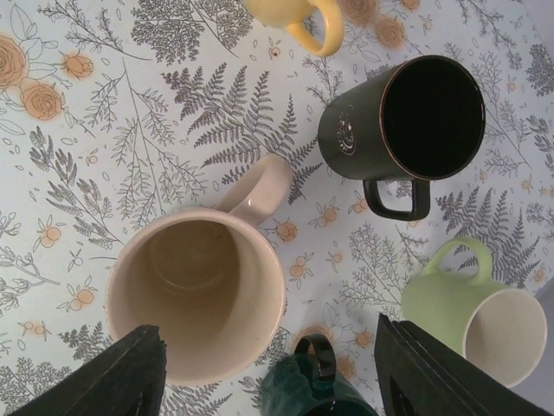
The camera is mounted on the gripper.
Input: What is the depth value of the surface at (118, 198)? Measure in centimetres. Return JSON.
Output: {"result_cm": 30.5}
Input: What is the depth value of the surface at (338, 55)? Measure in centimetres. Return JSON.
Output: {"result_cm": 34.4}
Input: What is the depth value of the surface at (209, 125)? Measure in centimetres. Return JSON.
Output: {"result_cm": 31.9}
Input: What is the depth value of the surface at (55, 182)? Measure in centimetres. Return JSON.
Output: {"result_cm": 29.1}
Input: What is the depth value of the surface at (350, 273)? Measure in centimetres. Return JSON.
Output: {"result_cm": 36.4}
Input: What is the depth value of the surface at (542, 60)? Measure in centimetres. Return JSON.
Output: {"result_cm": 40.4}
Input: Compute the depth of the surface at (119, 332) in camera coordinates. Measure in centimetres. Return JSON.
Output: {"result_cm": 18.0}
